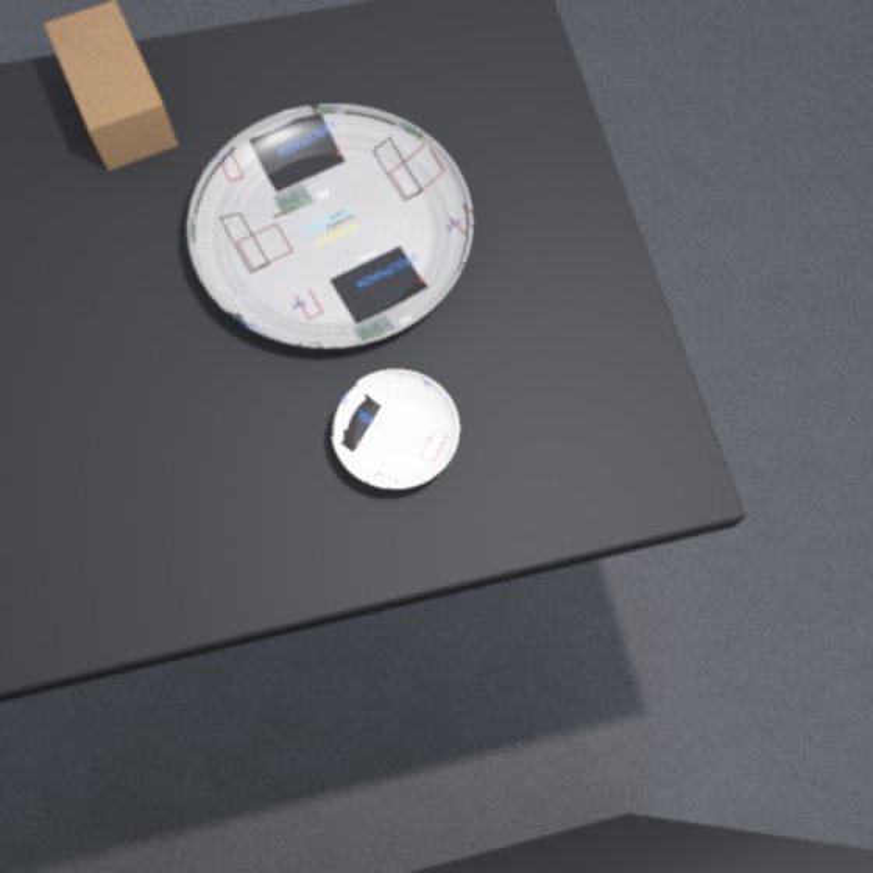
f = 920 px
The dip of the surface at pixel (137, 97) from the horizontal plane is 0°.
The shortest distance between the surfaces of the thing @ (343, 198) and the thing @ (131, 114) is 4.7 cm.
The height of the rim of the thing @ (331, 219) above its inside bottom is 2.1 cm.
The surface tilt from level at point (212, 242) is 29°.
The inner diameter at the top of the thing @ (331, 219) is 21.0 cm.
